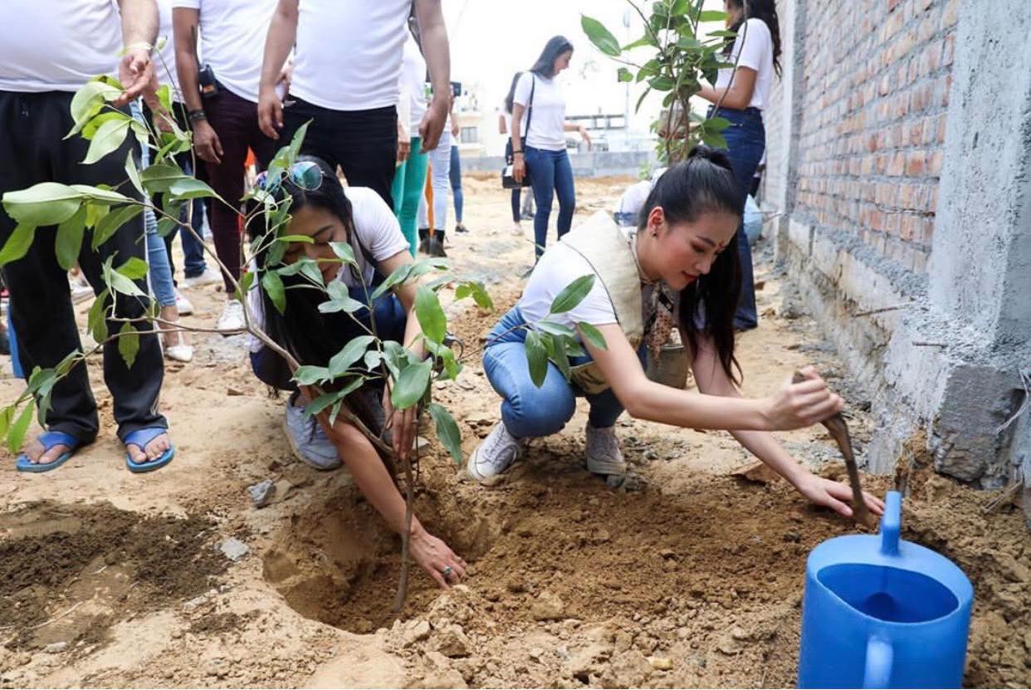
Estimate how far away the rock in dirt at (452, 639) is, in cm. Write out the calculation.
Opposite edges: (434, 641), (469, 641)
Actual span ≈ 5.9 cm
Span in the image = 469 − 434 = 35 px
Focal length ≈ 730 px
Depth = focal length × actual span / span in the image = 730 × 5.9 / 35 = 123.1 cm
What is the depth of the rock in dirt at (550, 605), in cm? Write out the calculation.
Opposite edges: (531, 607), (565, 607)
Actual span ≈ 6.6 cm
Span in the image = 565 − 531 = 34 px
Depth = focal length × actual span / span in the image = 730 × 6.6 / 34 = 141.7 cm
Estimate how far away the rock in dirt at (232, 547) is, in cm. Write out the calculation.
Opposite edges: (222, 540), (244, 555)
Actual span ≈ 6.2 cm
Span in the image = √((244 − 222)² + (555 − 540)²) = 27 px
Depth = focal length × actual span / span in the image = 730 × 6.2 / 27 = 167.6 cm
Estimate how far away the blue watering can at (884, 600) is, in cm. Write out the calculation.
Opposite edges: (888, 491), (886, 688)
Actual span ≈ 24.3 cm
Span in the image = √((888 − 886)² + (688 − 491)²) = 197 px
Depth = focal length × actual span / span in the image = 730 × 24.3 / 197 = 90.0 cm
